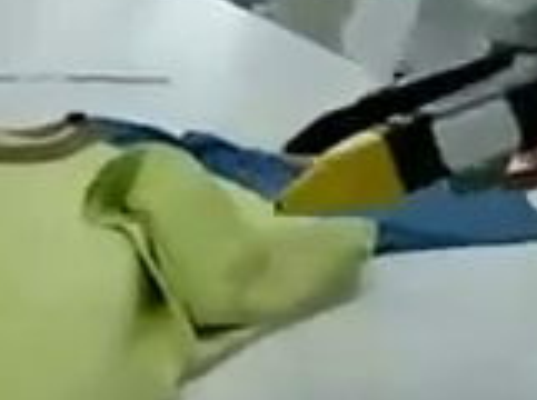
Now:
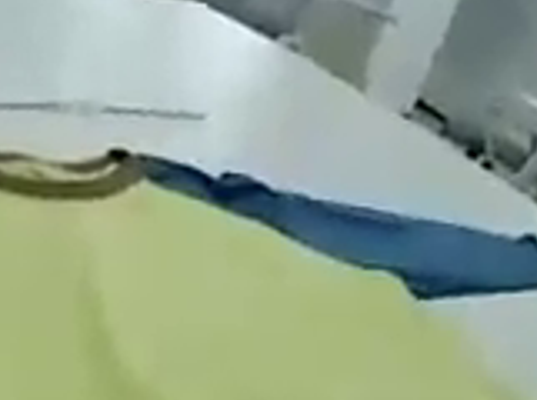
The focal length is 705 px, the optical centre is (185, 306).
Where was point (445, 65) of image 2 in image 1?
[423, 28]
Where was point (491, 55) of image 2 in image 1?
[470, 19]
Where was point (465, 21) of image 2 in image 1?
out of view
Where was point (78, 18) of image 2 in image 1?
out of view
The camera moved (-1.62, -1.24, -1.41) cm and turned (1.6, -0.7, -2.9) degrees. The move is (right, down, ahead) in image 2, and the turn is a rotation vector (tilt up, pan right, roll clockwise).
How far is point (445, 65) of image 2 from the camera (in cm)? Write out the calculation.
In image 1: (423, 28)
Lens distortion: too large to triangulate
Depth: about 514.0 cm
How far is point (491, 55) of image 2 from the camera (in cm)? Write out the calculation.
In image 1: (470, 19)
Lens distortion: too large to triangulate
Depth: about 484.8 cm
